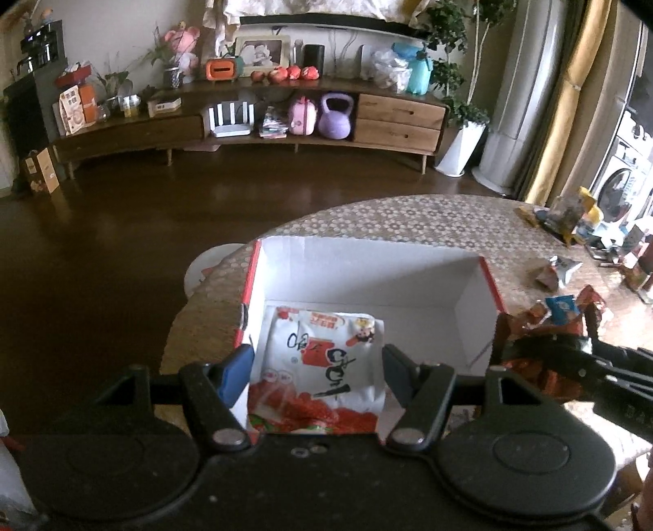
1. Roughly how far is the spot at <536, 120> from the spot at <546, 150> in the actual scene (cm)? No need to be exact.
19 centimetres
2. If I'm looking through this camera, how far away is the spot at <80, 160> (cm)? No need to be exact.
147 centimetres
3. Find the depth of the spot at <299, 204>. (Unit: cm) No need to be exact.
141 centimetres
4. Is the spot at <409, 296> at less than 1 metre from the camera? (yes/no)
yes
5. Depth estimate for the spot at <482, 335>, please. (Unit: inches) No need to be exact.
13 inches
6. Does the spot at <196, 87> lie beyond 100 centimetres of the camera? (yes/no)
yes
